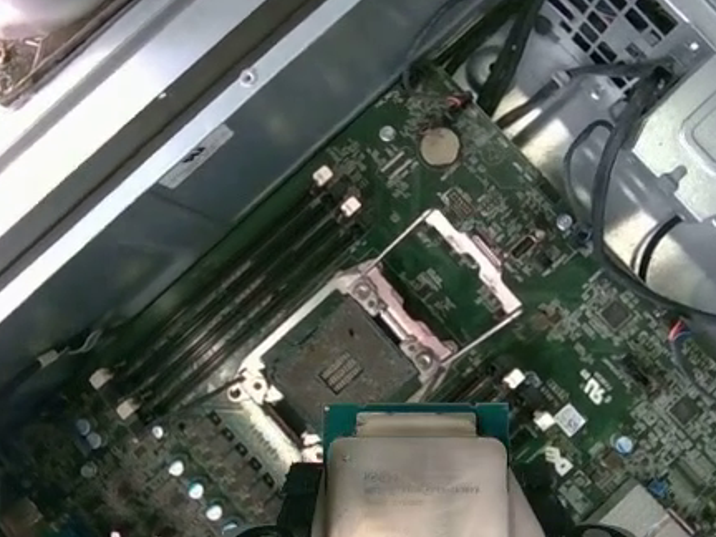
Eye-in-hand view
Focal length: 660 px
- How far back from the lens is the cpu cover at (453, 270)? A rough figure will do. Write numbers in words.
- thirty-three centimetres
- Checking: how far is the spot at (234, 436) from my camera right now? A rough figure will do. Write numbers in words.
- thirty-four centimetres
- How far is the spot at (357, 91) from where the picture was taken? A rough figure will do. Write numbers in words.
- thirty-one centimetres
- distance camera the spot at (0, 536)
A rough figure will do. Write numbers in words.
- thirty-one centimetres
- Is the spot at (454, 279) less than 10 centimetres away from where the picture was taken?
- no
